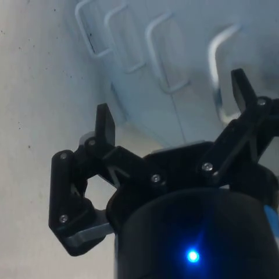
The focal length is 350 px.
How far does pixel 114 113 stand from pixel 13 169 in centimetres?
17.4

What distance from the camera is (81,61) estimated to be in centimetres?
49.2

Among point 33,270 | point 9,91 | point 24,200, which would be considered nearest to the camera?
point 9,91

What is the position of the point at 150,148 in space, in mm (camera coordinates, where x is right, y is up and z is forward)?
(20, -16, 617)

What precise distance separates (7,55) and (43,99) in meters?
0.075

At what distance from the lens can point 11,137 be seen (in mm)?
485

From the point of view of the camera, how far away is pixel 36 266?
0.601 m

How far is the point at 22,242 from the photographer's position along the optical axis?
56.7 cm

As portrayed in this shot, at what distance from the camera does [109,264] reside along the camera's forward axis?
691 mm

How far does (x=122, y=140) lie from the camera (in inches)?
22.89

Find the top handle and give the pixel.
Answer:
(213,60)

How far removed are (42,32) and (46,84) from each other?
0.225 ft

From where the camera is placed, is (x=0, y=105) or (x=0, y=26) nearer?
(x=0, y=26)

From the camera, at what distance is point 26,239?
569 millimetres

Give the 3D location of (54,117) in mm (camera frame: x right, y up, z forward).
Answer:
(-123, 32, 505)

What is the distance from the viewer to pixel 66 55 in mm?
478

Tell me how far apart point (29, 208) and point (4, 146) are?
11.8 cm

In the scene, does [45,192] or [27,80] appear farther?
[45,192]
